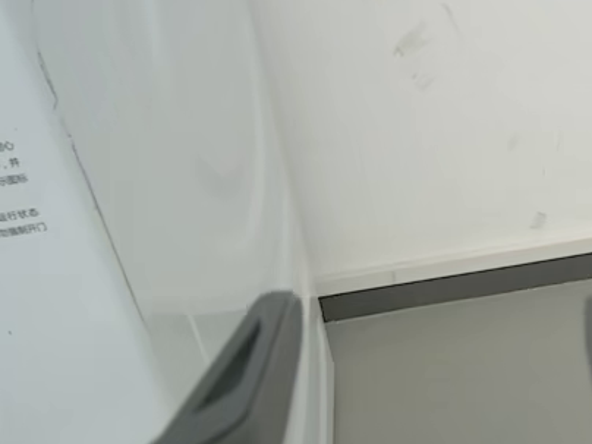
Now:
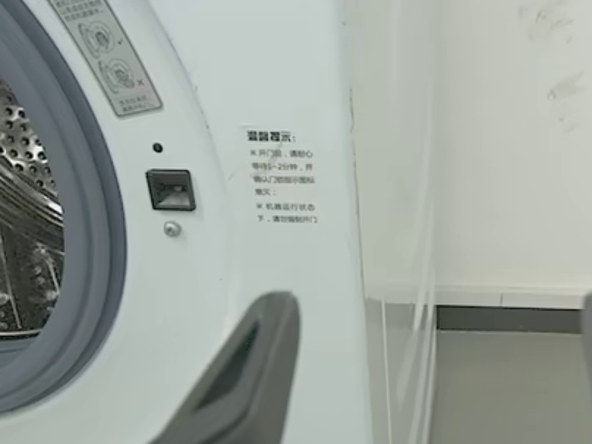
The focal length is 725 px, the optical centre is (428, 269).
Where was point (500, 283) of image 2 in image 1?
[385, 261]
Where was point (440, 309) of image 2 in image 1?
[324, 300]
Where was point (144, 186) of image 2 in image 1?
out of view
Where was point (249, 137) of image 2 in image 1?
out of view
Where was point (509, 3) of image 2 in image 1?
out of view
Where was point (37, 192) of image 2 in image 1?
out of view
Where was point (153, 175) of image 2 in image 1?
out of view
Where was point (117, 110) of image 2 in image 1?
out of view
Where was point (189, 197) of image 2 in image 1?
out of view
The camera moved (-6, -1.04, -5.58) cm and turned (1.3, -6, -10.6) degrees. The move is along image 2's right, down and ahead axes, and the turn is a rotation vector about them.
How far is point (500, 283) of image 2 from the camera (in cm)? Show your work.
Same point in image 1: (385, 261)
Lens distortion: small
With the camera's turn undone = (385, 261) rotated by (-1.3, 6, 10.6) degrees = (461, 277)
Parallax in x = 461 - 500 = -39 px
Pixels from centre = 461 - 428 = 33 px
Depth = (focal length * move right - pixels from centre * move ahead) / parallax = (725 * (-6) - 33 * (-5.58)) / (-39) = (-4350 - (-184.14)) / (-39) = -4165.86 / (-39) = 106.8 cm
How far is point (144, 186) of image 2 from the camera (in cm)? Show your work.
Same point in image 1: out of view, so can't triangulate
Estimated depth: about 37.6 cm
